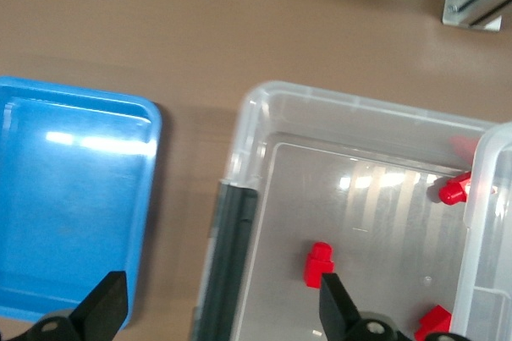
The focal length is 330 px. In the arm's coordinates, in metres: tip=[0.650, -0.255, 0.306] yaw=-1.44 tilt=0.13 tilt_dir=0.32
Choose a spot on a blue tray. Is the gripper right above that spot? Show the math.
Blue tray: pixel (63, 155)
Where the gripper would land: (236, 242)
Error right in the image ≈ -0.259 m
Error up in the image ≈ 0.097 m
Image right, in the arm's axes = (cos(yaw), sin(yaw)) = (cos(-1.44), sin(-1.44)) = (0.130, -0.991)
Image up, in the arm's axes = (-sin(yaw), cos(yaw)) = (0.991, 0.130)
Move = error right * image right + error up * image up = -0.259 * (0.130, -0.991) + 0.097 * (0.991, 0.130) = (0.062, 0.269) m
Goal = tip + move = (0.650, -0.255) + (0.062, 0.269) = (0.712, 0.014) m
Distance to move = sqrt(0.062^2 + 0.269^2) = 0.276 m
Lined up (within 0.02 m)? 0.276 >= 0.02, so no
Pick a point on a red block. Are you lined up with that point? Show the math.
Red block: pixel (319, 263)
Where the gripper would land: (236, 242)
Error right in the image ≈ 0.100 m
Error up in the image ≈ -0.052 m
Image right, in the arm's axes = (cos(yaw), sin(yaw)) = (cos(-1.44), sin(-1.44)) = (0.130, -0.991)
Image up, in the arm's axes = (-sin(yaw), cos(yaw)) = (0.991, 0.130)
Move = error right * image right + error up * image up = 0.100 * (0.130, -0.991) + (-0.052) * (0.991, 0.130) = (-0.039, -0.106) m
Goal = tip + move = (0.650, -0.255) + (-0.039, -0.106) = (0.611, -0.361) m
Distance to move = sqrt((-0.039)^2 + (-0.106)^2) = 0.113 m
Lined up (within 0.02 m)? 0.113 >= 0.02, so no
